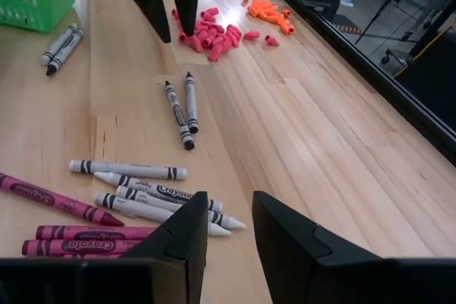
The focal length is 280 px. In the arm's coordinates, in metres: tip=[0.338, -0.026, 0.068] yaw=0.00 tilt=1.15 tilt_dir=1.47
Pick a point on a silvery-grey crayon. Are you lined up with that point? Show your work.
Silvery-grey crayon: pixel (187, 138)
Where the gripper would land if lowered vertically: (194, 274)
Offset right in the picture ≈ -0.012 m
Offset up in the picture ≈ 0.105 m
Picture right, in the arm's axes = (cos(yaw), sin(yaw)) = (cos(0.00), sin(0.00)) = (1.000, 0.000)
Picture up, in the arm's axes = (-sin(yaw), cos(yaw)) = (0.000, 1.000)
Move = offset right × picture right + offset up × picture up = -0.012 × (1.000, 0.000) + 0.105 × (0.000, 1.000) = (-0.012, 0.105) m
New position = tip + move = (0.338, -0.026) + (-0.012, 0.105) = (0.326, 0.079) m
Length of the move = √((-0.012)² + 0.105²) = 0.106 m
Lined up (within 0.02 m)? 0.106 ≥ 0.02, so no
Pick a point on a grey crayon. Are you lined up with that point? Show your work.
Grey crayon: pixel (190, 84)
Where the gripper would land if lowered vertically: (194, 274)
Offset right in the picture ≈ -0.014 m
Offset up in the picture ≈ 0.184 m
Picture right, in the arm's axes = (cos(yaw), sin(yaw)) = (cos(0.00), sin(0.00)) = (1.000, 0.000)
Picture up, in the arm's axes = (-sin(yaw), cos(yaw)) = (0.000, 1.000)
Move = offset right × picture right + offset up × picture up = -0.014 × (1.000, 0.000) + 0.184 × (0.000, 1.000) = (-0.014, 0.184) m
New position = tip + move = (0.338, -0.026) + (-0.014, 0.184) = (0.324, 0.158) m
Length of the move = √((-0.014)² + 0.184²) = 0.185 m
Lined up (within 0.02 m)? 0.185 ≥ 0.02, so no
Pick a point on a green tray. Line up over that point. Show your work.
Green tray: pixel (35, 15)
Where the gripper would land if lowered vertically: (194, 274)
Offset right in the picture ≈ -0.179 m
Offset up in the picture ≈ 0.227 m
Picture right, in the arm's axes = (cos(yaw), sin(yaw)) = (cos(0.00), sin(0.00)) = (1.000, 0.000)
Picture up, in the arm's axes = (-sin(yaw), cos(yaw)) = (0.000, 1.000)
Move = offset right × picture right + offset up × picture up = -0.179 × (1.000, 0.000) + 0.227 × (0.000, 1.000) = (-0.179, 0.227) m
New position = tip + move = (0.338, -0.026) + (-0.179, 0.227) = (0.159, 0.201) m
Length of the move = √((-0.179)² + 0.227²) = 0.289 m
Already lined up (within 0.02 m)? 0.289 ≥ 0.02, so no
